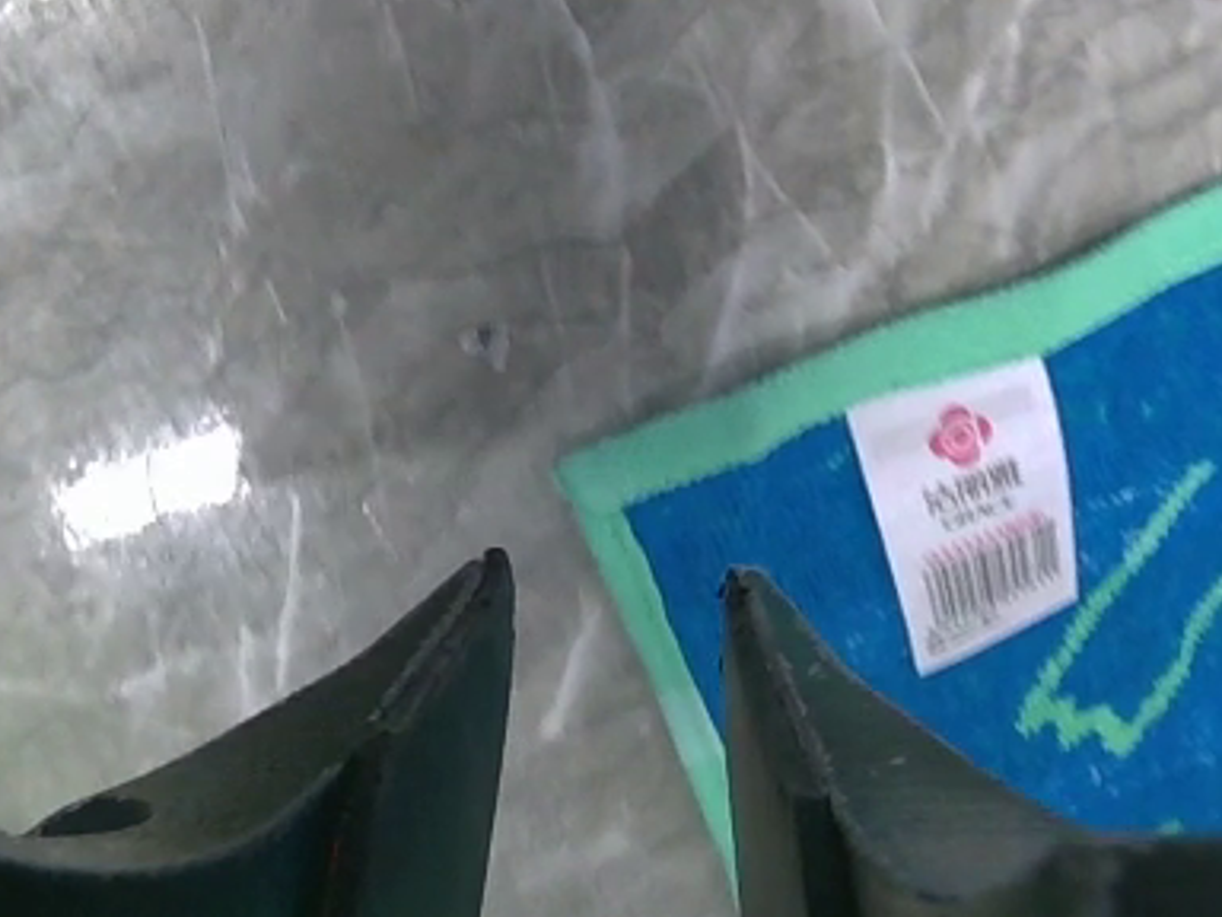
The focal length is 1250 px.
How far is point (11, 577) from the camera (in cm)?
16.4
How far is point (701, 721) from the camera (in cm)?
20.1
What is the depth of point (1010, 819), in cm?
7.7
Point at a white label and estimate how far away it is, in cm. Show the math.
Pixel: (969, 482)
Opposite edges: (884, 541), (1068, 490)
Apparent size = sqrt((1068 - 884)^2 + (541 - 490)^2) = 191 px
Actual size ≈ 3.1 cm
Depth = focal length * actual size / apparent size = 1250 * 3.1 / 191 = 20.3 cm
